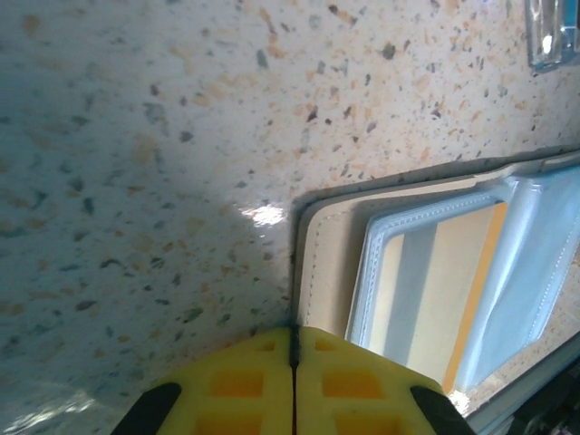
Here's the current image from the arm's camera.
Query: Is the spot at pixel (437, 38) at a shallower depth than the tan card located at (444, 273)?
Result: yes
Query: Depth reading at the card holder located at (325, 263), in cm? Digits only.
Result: 8.6
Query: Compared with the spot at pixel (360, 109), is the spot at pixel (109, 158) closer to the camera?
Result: yes
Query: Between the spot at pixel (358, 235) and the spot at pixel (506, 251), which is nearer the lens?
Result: spot at pixel (358, 235)
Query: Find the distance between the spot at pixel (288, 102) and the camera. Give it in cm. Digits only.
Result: 6.8
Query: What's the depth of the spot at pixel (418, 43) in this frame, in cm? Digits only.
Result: 7.9
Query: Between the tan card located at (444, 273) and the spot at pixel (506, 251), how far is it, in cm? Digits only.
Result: 3.7
